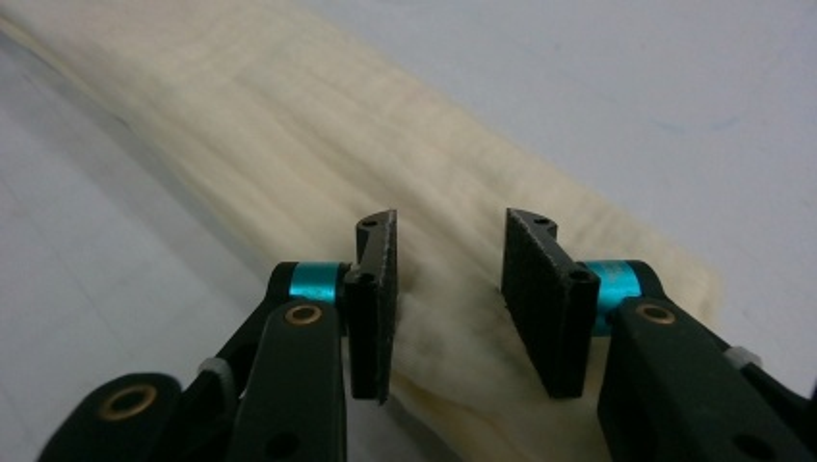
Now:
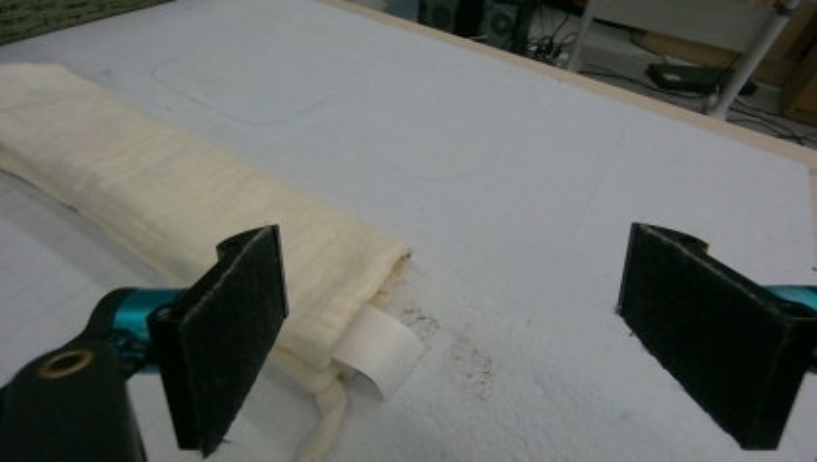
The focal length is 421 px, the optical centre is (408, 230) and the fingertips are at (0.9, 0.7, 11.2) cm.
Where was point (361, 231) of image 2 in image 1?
[629, 229]
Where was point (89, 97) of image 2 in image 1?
out of view
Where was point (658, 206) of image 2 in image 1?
out of view
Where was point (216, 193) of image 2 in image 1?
[364, 128]
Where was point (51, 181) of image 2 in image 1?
[85, 78]
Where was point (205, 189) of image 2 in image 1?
[343, 118]
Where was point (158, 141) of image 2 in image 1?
[253, 16]
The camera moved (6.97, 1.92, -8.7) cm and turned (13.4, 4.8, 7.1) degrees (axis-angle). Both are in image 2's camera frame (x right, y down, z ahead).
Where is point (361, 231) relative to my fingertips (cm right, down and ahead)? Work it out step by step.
Match in image 1: (629, 229)
Lens distortion: small
Without the rotation = (629, 229) rotated by (-13.4, -4.8, -7.1) degrees = (594, 302)
Disparity in x = 594 - 361 = 233 px
Pixels from centre = 594 - 408 = 186 px
Depth = (focal length * move right - pixels from centre * move ahead) / disparity = (421 * 6.97 - 186 * (-8.7)) / 233 = (2934.37 - (-1618.2)) / 233 = 4552.57 / 233 = 19.5 cm
Right of the camera = (x - centre x) * depth / focal length = (361 - 408) * 19.5 / 421 = -2.2 cm
Down from the camera = (y - centre y) * depth / focal length = (231 - 230) * 19.5 / 421 = 0.0 cm
From the fingertips = (right, down, depth) - fingertips = (-2.2, 0.0, 19.5) - (0.9, 0.7, 11.2) = (-3.1, -0.7, 8.3) cm
Between the fingers? no
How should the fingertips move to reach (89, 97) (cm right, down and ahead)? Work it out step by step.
Match in image 1: out of view, so can't triangulate
Estimated depth ≈ 25.8 cm
Right of the camera ≈ -19.8 cm
Down from the camera ≈ -8.3 cm
From the fingertips = (right, down, depth) - fingertips = (-19.8, -8.3, 25.8) - (0.9, 0.7, 11.2) = (-20.7, -9.0, 14.6) cm
Between the fingers? no
